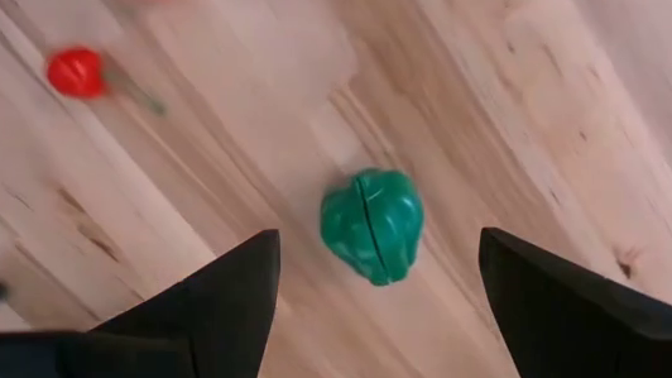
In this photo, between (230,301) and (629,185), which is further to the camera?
(629,185)

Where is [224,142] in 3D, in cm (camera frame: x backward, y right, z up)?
(-21.5, -5.8, 2.5)

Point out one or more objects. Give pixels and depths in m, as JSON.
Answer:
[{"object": "green pepper", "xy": [373, 225], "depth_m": 0.175}]

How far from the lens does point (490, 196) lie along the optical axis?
0.702 ft

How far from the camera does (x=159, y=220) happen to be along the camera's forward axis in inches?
9.14

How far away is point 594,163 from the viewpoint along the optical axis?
0.20 meters

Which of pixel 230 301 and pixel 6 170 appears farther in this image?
pixel 6 170

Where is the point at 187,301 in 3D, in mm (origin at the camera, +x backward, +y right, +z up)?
(-67, -24, -18)

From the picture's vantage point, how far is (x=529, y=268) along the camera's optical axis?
8.2 centimetres

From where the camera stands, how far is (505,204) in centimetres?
21.5

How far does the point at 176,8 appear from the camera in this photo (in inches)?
7.70

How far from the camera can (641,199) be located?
0.21 metres

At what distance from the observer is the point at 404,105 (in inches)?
7.97

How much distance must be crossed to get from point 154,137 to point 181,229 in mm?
53

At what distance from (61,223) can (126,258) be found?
0.137 feet

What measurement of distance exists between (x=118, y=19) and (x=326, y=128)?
115 mm

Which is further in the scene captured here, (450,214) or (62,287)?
(62,287)

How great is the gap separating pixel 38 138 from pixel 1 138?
2.1cm
